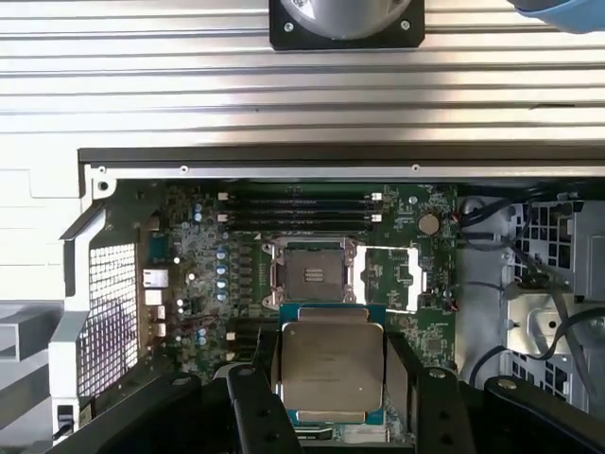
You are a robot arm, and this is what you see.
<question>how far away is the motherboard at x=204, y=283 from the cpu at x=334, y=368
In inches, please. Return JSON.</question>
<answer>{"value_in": 9.7}</answer>
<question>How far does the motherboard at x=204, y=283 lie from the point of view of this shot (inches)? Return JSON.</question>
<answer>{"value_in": 14.8}</answer>
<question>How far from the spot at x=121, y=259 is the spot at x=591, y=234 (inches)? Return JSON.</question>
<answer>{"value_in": 15.0}</answer>
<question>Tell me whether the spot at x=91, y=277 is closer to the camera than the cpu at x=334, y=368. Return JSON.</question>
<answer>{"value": false}</answer>
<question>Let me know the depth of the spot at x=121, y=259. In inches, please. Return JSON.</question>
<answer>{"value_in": 12.4}</answer>
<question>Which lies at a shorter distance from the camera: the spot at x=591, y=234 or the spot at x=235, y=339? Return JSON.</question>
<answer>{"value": "spot at x=591, y=234"}</answer>
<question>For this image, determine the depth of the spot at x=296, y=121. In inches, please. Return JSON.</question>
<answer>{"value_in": 15.3}</answer>
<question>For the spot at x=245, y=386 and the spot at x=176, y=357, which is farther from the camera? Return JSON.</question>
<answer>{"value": "spot at x=176, y=357"}</answer>
